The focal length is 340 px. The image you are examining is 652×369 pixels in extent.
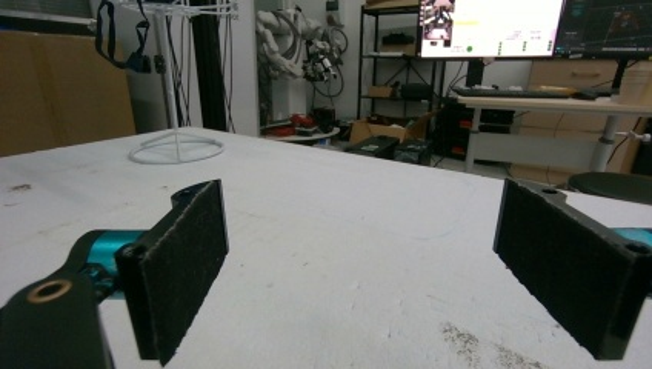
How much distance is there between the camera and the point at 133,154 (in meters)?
0.49

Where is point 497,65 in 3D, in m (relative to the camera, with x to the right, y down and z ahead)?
(1.387, -0.960, 2.696)

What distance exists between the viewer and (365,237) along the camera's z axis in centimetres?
27.2

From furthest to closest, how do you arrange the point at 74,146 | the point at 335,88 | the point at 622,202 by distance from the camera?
the point at 335,88 → the point at 74,146 → the point at 622,202

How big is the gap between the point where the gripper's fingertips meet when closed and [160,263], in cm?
6.3

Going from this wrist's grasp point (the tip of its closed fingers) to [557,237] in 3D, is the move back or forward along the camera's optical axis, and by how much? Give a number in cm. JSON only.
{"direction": "back", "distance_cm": 3.7}

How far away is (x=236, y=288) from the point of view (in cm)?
21.1

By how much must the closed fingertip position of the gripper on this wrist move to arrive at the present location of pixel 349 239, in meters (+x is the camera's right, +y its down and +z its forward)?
(0.010, 0.038, 0.157)

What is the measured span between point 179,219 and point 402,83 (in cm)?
333.7

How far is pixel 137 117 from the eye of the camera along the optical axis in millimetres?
2223

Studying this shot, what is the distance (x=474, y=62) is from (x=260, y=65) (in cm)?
178.8

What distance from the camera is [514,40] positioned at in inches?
58.86

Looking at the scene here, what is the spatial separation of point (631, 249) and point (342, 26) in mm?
3460

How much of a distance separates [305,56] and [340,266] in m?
2.99

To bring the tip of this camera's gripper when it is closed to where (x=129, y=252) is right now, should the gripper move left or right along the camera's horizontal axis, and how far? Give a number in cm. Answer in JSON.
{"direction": "left", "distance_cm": 4.5}

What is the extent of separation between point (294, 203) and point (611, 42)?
5.705 feet

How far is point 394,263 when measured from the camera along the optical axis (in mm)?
237

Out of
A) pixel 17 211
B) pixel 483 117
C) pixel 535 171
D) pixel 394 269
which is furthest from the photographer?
pixel 483 117

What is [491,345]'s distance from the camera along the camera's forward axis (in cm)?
16.9

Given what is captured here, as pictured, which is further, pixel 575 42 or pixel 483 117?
pixel 483 117

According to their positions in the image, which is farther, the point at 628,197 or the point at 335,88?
the point at 335,88

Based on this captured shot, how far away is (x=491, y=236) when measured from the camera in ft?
0.90

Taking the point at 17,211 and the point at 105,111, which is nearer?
the point at 17,211

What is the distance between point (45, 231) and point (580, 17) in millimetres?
1913

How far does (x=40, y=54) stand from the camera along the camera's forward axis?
1555 millimetres

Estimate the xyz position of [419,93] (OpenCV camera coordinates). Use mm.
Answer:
(789, -772, 2845)

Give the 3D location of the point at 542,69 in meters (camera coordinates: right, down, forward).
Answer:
(1.353, -0.714, 2.082)
